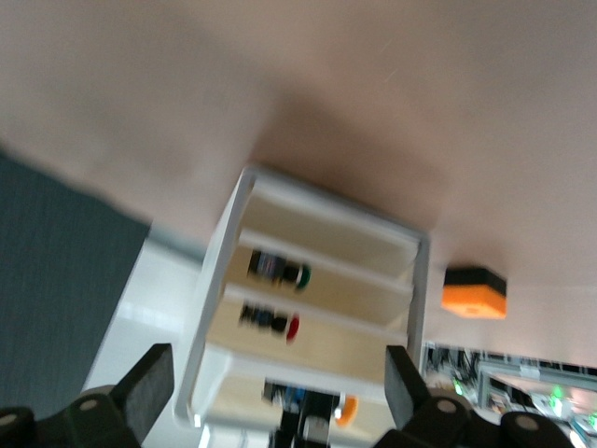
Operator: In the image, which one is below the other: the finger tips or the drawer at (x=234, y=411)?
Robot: In the image, the drawer at (x=234, y=411) is below the finger tips.
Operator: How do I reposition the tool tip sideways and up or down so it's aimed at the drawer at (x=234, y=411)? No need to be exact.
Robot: Adjust 61mm to the left and 150mm down.
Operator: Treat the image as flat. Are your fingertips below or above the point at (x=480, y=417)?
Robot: In the image, the fingertips are above the point at (x=480, y=417).
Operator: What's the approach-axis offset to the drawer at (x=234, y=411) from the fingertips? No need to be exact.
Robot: Close to 203mm.
